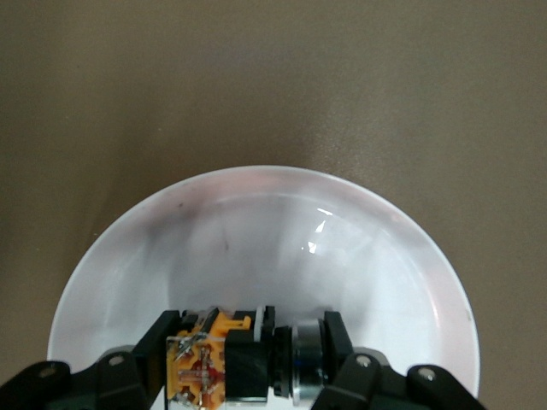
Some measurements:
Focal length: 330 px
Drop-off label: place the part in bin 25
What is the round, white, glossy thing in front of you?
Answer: It is a shallow white dish, like a plate or bowl.
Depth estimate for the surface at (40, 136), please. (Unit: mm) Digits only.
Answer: 148
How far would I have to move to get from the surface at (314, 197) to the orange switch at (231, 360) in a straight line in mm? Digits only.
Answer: 75
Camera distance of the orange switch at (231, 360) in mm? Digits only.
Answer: 131
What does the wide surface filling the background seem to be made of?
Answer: Brown cardboard or paper, perhaps
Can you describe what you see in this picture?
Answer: My black gripper is holding a small part with an orange section, a black section and a silvery ring over a shiny white dish on a plain brown surface.
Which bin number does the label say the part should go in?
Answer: The label says the part should go in bin 25.
